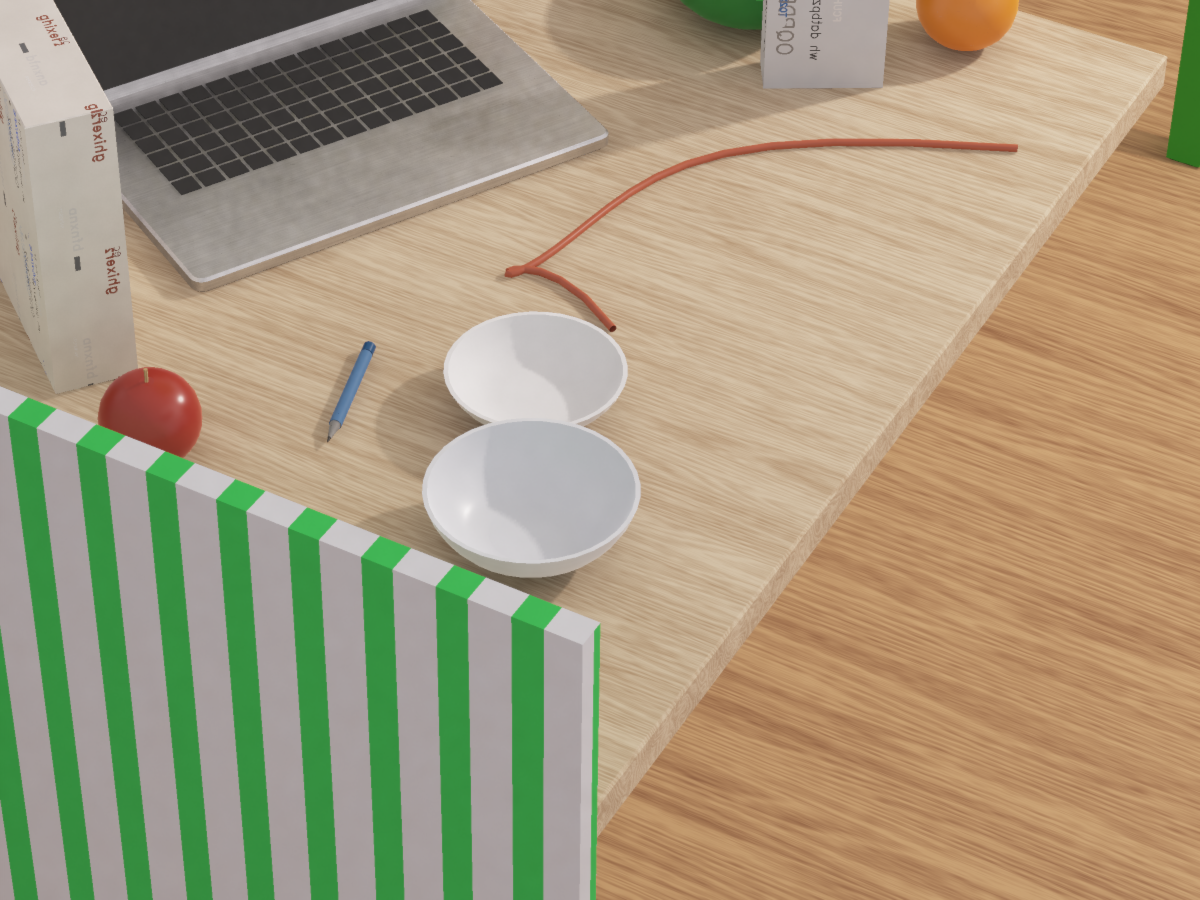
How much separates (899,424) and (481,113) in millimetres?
421

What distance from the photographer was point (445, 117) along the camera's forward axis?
100.10 inches

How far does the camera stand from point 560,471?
7.376 ft

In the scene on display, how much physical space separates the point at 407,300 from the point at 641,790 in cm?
90.2

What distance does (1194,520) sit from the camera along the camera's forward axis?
3.47 meters

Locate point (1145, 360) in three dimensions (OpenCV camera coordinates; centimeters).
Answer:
(56.8, -9.3, 365.7)

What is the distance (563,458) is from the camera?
2.25m

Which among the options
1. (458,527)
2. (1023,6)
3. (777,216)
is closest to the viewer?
(458,527)

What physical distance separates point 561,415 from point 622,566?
0.15 meters

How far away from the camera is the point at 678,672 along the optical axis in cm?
213.3

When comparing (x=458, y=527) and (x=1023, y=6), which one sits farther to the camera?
(x=1023, y=6)

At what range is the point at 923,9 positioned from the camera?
8.557 ft

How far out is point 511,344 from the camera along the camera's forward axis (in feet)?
7.70

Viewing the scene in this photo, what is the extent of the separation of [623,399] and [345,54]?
1.405 ft

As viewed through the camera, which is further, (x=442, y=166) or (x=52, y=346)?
(x=442, y=166)

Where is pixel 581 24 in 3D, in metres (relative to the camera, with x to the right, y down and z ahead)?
(-0.014, -0.322, 2.655)

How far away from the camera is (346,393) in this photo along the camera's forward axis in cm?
231.4
